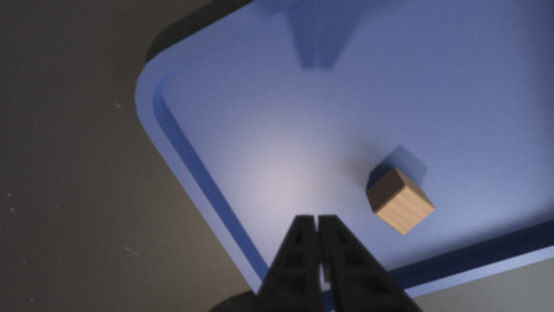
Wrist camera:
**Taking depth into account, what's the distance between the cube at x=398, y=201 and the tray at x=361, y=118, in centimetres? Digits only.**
4.1

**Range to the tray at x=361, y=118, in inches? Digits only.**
6.0

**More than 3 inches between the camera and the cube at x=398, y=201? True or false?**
True.

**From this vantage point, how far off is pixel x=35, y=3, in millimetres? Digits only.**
140

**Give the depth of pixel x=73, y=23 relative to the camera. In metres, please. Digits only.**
0.143

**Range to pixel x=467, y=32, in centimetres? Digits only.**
13.4

